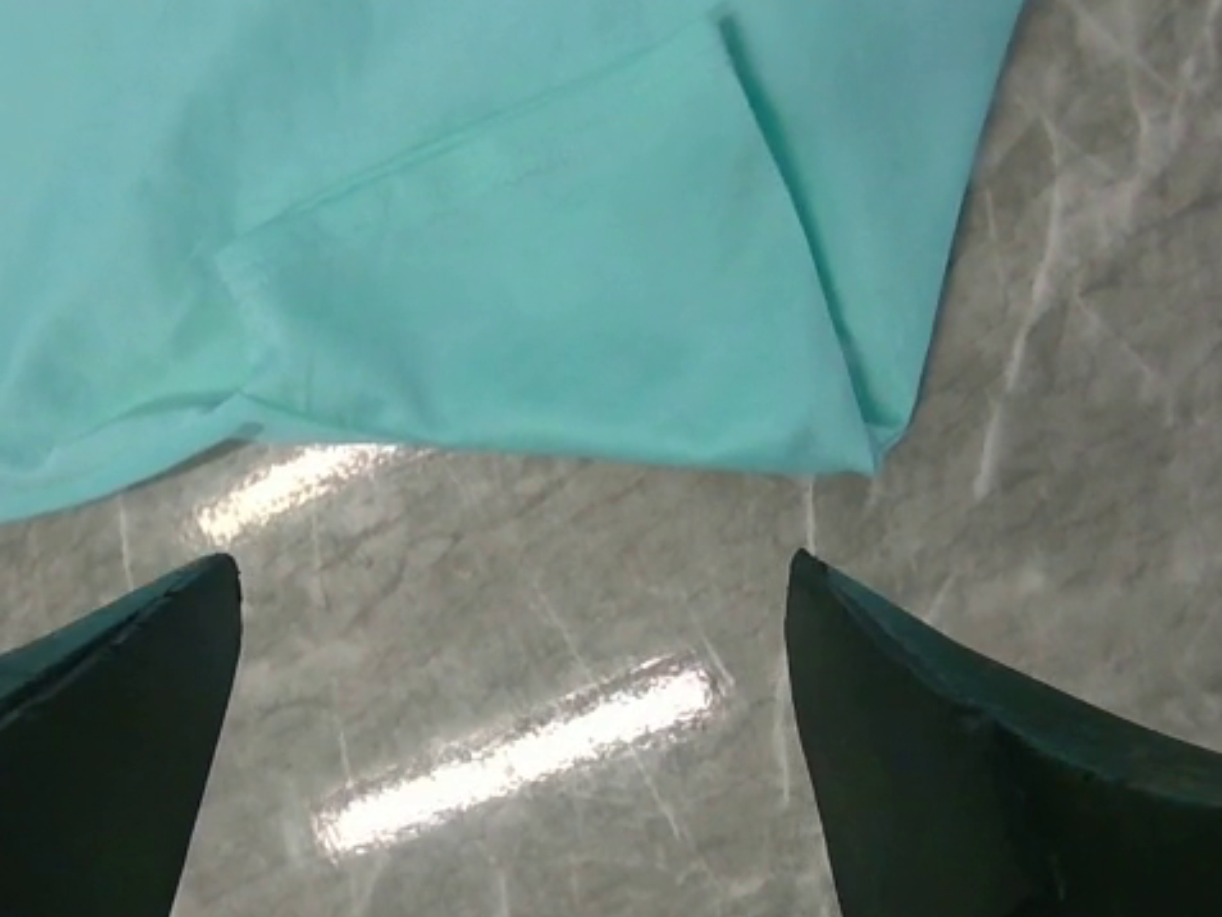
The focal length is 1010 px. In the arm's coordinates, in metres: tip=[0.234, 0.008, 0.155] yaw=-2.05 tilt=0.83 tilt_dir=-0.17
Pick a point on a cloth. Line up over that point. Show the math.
Cloth: at (121, 162)
Where the gripper would land: (687, 476)
Error right in the image ≈ -0.188 m
Error up in the image ≈ 0.097 m
Image right, in the arm's axes = (cos(yaw), sin(yaw)) = (cos(-2.05), sin(-2.05)) = (-0.461, -0.887)
Image up, in the arm's axes = (-sin(yaw), cos(yaw)) = (0.887, -0.461)
Move = error right * image right + error up * image up = -0.188 * (-0.461, -0.887) + 0.097 * (0.887, -0.461) = (0.173, 0.122) m
Target = tip + move = (0.234, 0.008) + (0.173, 0.122) = (0.407, 0.130) m
Distance to move = sqrt(0.173^2 + 0.122^2) = 0.212 m
Lined up to begin with (within 0.02 m)? 0.212 >= 0.02, so no
